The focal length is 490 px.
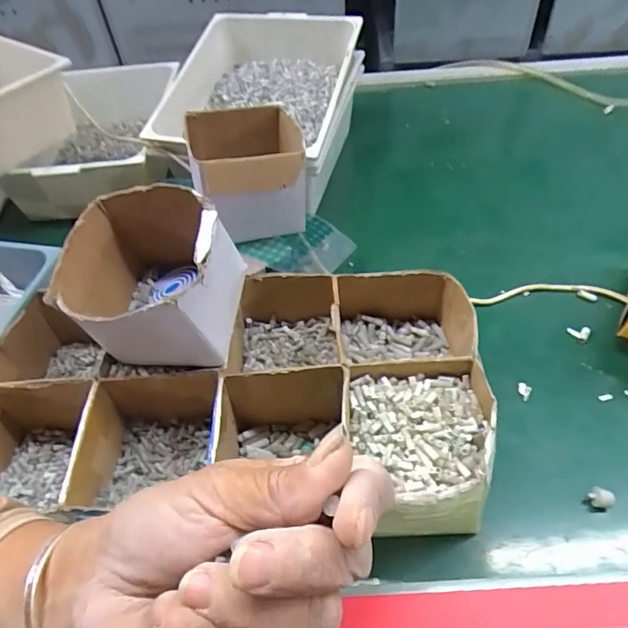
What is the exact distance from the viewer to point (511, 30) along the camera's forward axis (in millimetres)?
1110

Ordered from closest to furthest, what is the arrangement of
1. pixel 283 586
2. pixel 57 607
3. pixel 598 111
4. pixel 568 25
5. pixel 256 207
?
pixel 283 586 < pixel 57 607 < pixel 256 207 < pixel 598 111 < pixel 568 25

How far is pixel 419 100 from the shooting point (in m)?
1.041

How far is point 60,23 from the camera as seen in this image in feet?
3.409

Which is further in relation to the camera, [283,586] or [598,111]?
[598,111]

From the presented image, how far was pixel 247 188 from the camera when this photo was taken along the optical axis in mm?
593

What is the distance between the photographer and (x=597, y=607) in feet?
0.612

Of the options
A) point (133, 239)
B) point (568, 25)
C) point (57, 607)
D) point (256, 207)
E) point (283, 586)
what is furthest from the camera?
point (568, 25)

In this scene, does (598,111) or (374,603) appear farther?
(598,111)

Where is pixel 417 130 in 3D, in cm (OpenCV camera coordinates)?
(21.7, -38.5, 103.9)

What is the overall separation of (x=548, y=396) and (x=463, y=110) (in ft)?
2.208

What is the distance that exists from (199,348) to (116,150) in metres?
0.660

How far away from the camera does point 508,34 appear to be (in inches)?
44.08

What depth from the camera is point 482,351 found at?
63.3 centimetres

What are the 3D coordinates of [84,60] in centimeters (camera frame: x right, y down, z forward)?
(-52.2, -57.8, 112.5)

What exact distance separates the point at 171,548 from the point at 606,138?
1.124 metres

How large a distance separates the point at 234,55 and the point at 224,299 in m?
0.694

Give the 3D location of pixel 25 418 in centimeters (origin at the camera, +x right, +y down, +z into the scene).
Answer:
(-32.3, 11.7, 55.4)

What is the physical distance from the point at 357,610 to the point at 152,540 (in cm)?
8.6

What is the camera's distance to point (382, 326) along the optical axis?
62.2cm

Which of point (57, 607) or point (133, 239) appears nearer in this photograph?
point (57, 607)

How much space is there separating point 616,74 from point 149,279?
994mm

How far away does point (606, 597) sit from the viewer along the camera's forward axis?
18.8 cm
